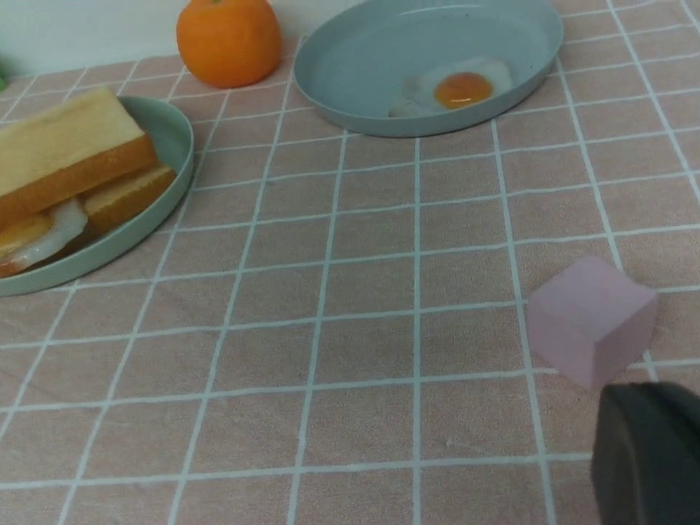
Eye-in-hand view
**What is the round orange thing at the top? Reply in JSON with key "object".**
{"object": "orange fruit"}

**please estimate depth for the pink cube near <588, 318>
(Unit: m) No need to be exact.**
0.24

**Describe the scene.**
A tabletop with a pinkish-brown surface and a light grid pattern holds a plate with a sandwich, an orange fruit, and another plate with a fried egg. A pink cube sits on the right, near a dark gripper part at the bottom corner.

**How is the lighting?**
The lighting is somewhat dim, and the image looks a little soft.

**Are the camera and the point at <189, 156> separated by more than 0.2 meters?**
Yep

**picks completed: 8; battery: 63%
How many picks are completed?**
8 picks are completed.

